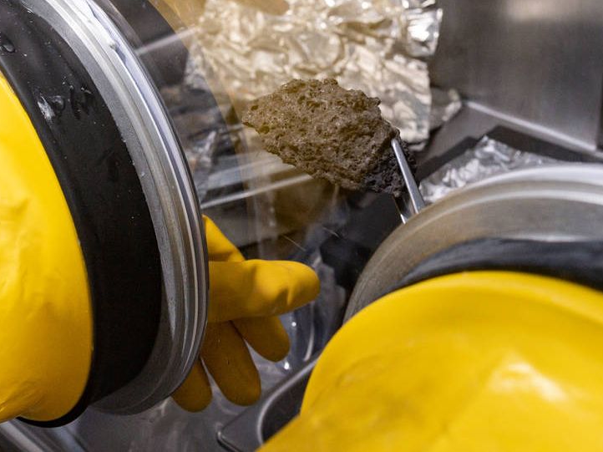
How far apart, point to point, are the crumpled aluminum foil at (318, 23) and the yellow glove finger at (259, 288)? No need to be exact.
=> 37 cm.
The porous rock sample length? No need to be exact.
=> 9 cm.
Can you see whether the crumpled aluminum foil at (318, 23) or the porous rock sample is farther from the camera?
=> The crumpled aluminum foil.
